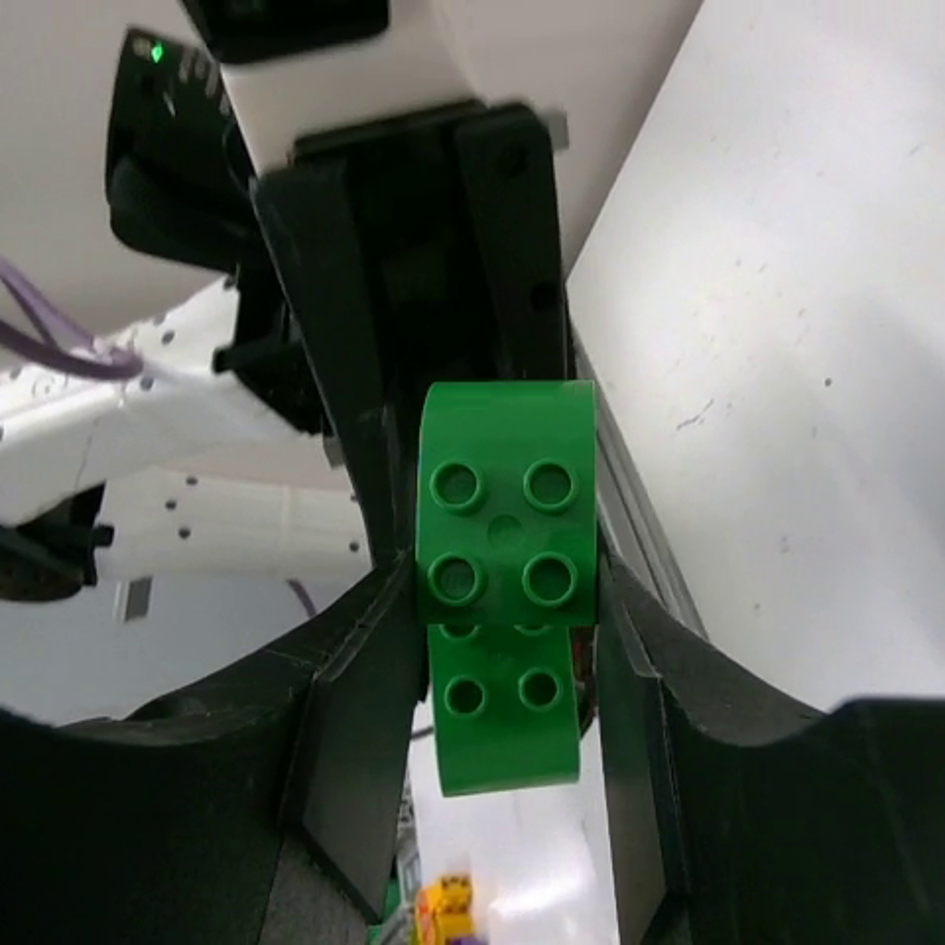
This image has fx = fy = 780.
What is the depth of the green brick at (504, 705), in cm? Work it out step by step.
Real span ~ 2.7 cm
Endpoints: (433, 711), (575, 700)
Span in pixels = sqrt((575 - 433)**2 + (711 - 700)**2) = 142 px
Depth = focal length * real span / span in pixels = 780 * 2.7 / 142 = 14.8 cm
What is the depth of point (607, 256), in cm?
67.0
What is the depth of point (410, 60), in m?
0.179
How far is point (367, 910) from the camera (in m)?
0.096
